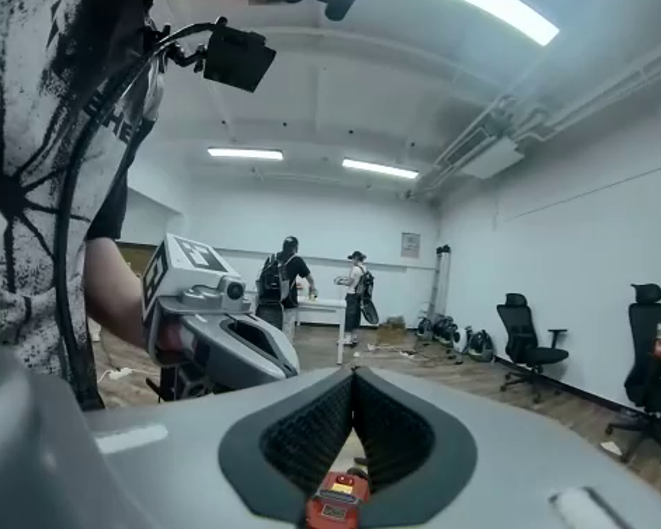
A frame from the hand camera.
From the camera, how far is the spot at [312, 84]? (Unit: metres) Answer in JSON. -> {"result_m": 2.43}
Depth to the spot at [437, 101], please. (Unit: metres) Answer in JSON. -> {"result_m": 2.28}
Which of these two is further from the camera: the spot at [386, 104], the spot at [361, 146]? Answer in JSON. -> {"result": "spot at [361, 146]"}
